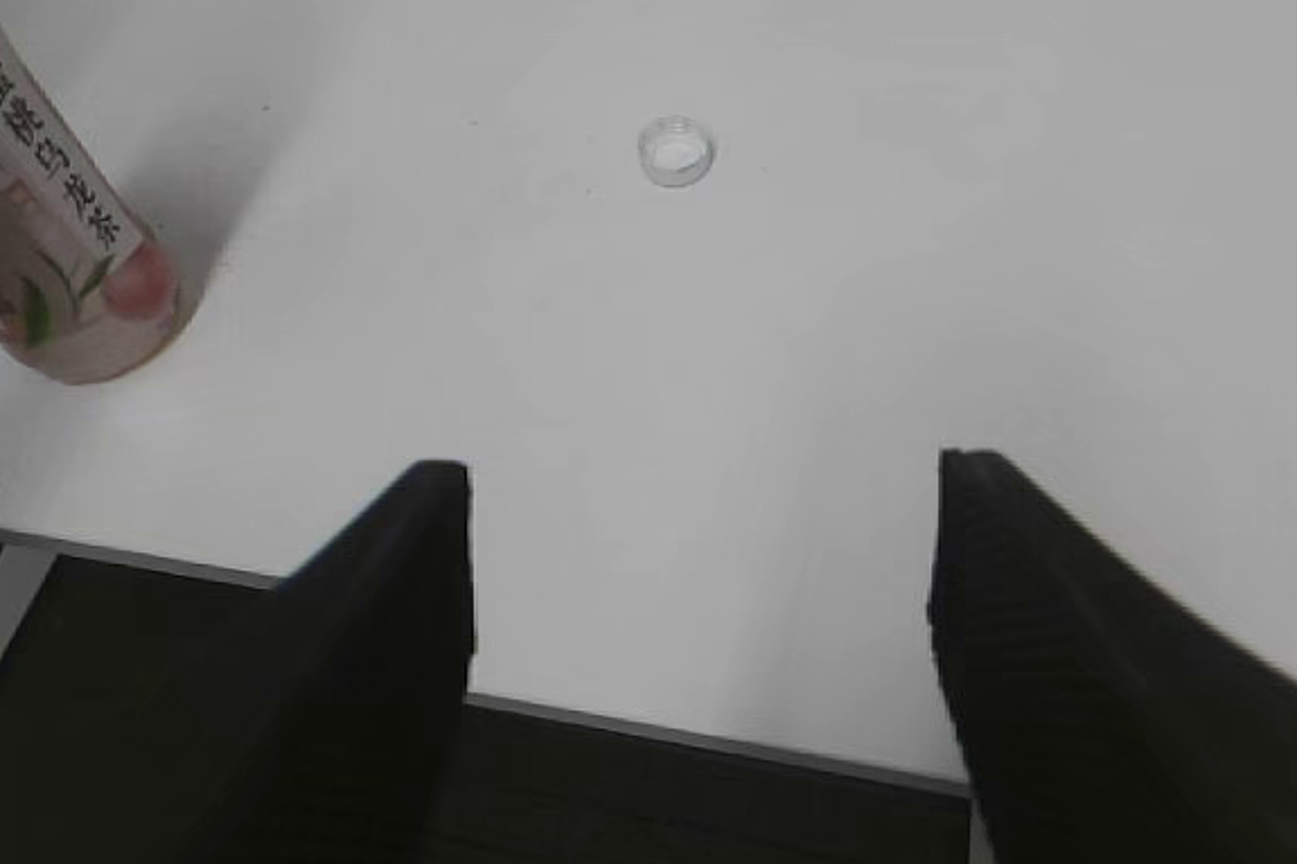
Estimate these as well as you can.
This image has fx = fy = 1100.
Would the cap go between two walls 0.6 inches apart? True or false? false
